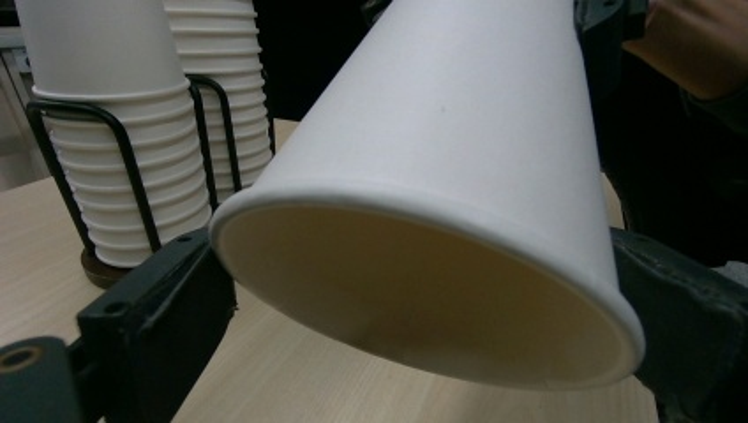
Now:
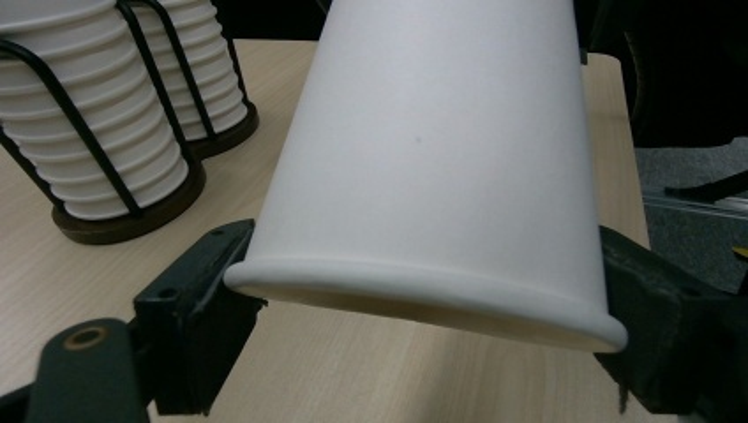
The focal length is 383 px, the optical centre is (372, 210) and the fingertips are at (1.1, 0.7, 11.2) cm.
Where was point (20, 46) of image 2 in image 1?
[108, 113]
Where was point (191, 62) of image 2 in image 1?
[236, 137]
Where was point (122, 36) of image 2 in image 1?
[188, 112]
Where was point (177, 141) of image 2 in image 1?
[210, 204]
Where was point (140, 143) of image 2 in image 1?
[181, 202]
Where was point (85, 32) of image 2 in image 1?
[161, 107]
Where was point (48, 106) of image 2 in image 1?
[114, 162]
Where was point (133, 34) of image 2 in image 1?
[195, 109]
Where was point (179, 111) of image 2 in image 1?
[217, 177]
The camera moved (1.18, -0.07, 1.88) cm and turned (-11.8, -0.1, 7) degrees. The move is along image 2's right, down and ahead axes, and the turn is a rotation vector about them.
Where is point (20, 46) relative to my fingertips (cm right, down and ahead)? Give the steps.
In image 1: (108, 113)
Lens distortion: small
Corrected for the turn = (108, 113) rotated by (11.8, 0.1, -7) degrees = (75, 60)
Parallax in x = 75 - 20 = 55 px
Pixels from centre = 75 - 372 = -297 px
Depth = (focal length * move right - pixels from centre * move ahead) / parallax = (383 * 1.18 - (-297) * 1.88) / 55 = (451.94 - (-558.36)) / 55 = 1010.3 / 55 = 18.4 cm
Right of the camera = (x - centre x) * depth / focal length = (20 - 372) * 18.4 / 383 = -16.9 cm
Down from the camera = (y - centre y) * depth / focal length = (46 - 210) * 18.4 / 383 = -7.9 cm
Offset = (right, down, depth) - fingertips = (-16.9, -7.9, 18.4) - (1.1, 0.7, 11.2) = (-18.0, -8.6, 7.2) cm
Between the fingers? no
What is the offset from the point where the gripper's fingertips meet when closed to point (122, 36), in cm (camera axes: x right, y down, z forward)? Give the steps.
In image 1: (188, 112)
Lens distortion: small
Corrected for the turn = (188, 112) rotated by (11.8, 0.1, -7) degrees = (159, 48)
Parallax in x = 159 - 122 = 37 px
Pixels from centre = 159 - 372 = -213 px
Depth = (focal length * move right - pixels from centre * move ahead) / parallax = (383 * 1.18 - (-213) * 1.88) / 37 = (451.94 - (-400.44)) / 37 = 852.38 / 37 = 23.0 cm
Right of the camera ~ -15.2 cm
Down from the camera ~ -10.6 cm
Offset = (right, down, depth) - fingertips = (-15.2, -10.6, 23.0) - (1.1, 0.7, 11.2) = (-16.3, -11.3, 11.8) cm
Between the fingers? no
